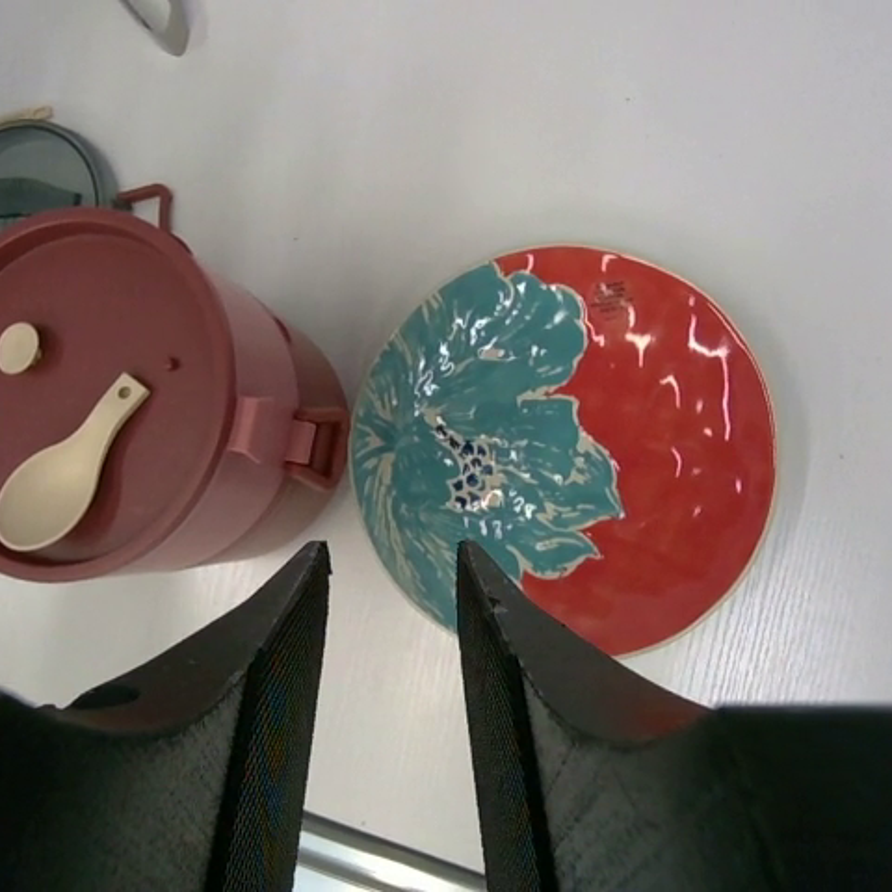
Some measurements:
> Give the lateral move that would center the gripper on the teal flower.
Right by 3.9 cm
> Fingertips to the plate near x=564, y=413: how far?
Around 25.4 cm
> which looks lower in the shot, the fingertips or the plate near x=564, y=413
The fingertips
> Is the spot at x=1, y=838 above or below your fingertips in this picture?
Below
